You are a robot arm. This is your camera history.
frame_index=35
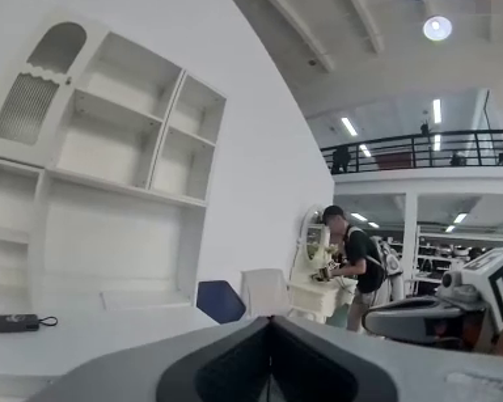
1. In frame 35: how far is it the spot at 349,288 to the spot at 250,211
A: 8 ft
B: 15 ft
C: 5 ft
C
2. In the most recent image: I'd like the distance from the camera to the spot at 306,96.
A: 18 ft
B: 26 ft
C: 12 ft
A
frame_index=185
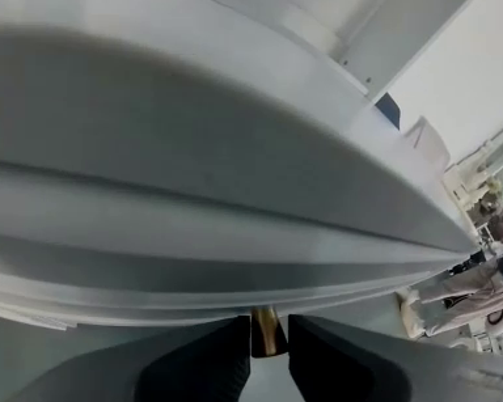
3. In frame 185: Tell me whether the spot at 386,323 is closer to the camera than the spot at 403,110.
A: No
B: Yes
A
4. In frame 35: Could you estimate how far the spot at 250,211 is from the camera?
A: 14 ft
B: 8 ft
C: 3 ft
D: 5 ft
D
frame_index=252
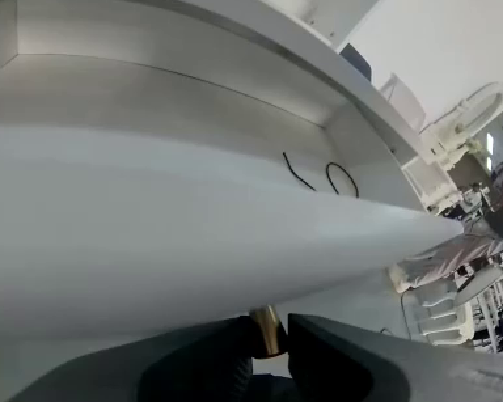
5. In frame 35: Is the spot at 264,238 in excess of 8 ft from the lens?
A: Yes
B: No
B
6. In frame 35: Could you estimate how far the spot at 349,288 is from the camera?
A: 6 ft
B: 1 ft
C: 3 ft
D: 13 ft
A
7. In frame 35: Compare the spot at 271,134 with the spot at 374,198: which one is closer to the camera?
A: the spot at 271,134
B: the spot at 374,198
A
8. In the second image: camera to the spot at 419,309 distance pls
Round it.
4 ft.
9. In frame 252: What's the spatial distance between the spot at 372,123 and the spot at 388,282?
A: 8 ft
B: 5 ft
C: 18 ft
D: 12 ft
B
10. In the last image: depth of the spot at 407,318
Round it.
4 ft.
